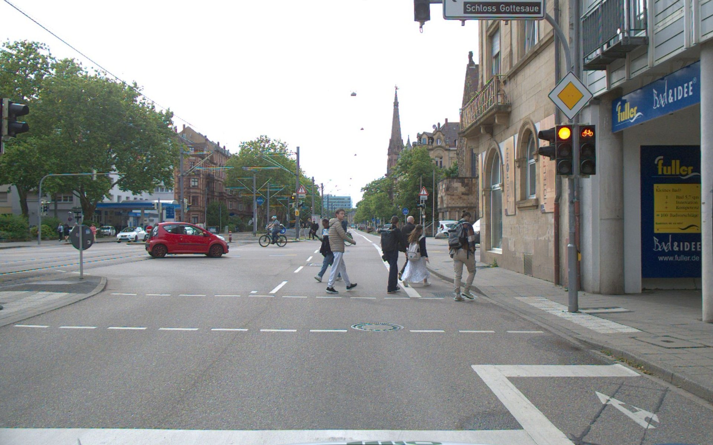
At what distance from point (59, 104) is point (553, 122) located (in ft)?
222

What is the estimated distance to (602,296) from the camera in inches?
474

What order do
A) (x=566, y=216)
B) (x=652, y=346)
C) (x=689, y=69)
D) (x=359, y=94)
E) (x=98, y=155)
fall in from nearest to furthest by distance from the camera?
1. (x=652, y=346)
2. (x=689, y=69)
3. (x=566, y=216)
4. (x=359, y=94)
5. (x=98, y=155)

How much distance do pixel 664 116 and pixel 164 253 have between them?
1927cm

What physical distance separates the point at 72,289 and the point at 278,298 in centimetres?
437

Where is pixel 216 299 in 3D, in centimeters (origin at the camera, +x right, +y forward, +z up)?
(-286, 1177, -150)

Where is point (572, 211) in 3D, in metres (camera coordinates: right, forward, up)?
(4.61, 13.17, 0.15)

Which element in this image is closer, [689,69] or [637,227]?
[689,69]

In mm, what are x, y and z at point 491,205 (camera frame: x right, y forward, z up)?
(4595, 21333, 456)

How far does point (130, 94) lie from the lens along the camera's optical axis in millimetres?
72970

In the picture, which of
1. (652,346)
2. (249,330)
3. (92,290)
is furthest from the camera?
(92,290)

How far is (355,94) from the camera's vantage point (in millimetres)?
37279

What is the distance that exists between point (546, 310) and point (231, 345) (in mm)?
5801

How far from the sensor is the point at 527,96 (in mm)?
16200

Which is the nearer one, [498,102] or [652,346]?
[652,346]

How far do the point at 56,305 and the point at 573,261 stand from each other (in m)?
10.3

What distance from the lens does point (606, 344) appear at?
7309 millimetres

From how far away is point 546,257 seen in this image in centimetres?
1490

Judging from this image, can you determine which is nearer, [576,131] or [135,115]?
[576,131]

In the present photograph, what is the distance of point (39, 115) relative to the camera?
66.6 meters

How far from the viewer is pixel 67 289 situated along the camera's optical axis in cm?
1230

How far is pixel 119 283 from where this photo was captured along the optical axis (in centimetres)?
1460

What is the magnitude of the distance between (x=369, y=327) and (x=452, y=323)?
1.34 metres
